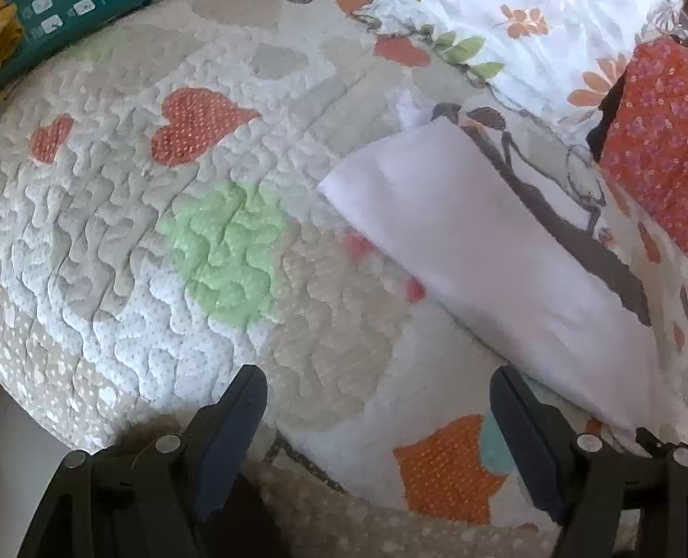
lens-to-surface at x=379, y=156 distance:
29.0 centimeters
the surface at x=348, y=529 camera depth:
20.0 centimeters
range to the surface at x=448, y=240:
28.5 centimeters
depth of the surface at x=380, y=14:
40.6 centimeters
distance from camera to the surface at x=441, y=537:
20.4 centimeters
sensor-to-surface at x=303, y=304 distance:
22.5 centimeters
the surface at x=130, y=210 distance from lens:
20.4 centimeters
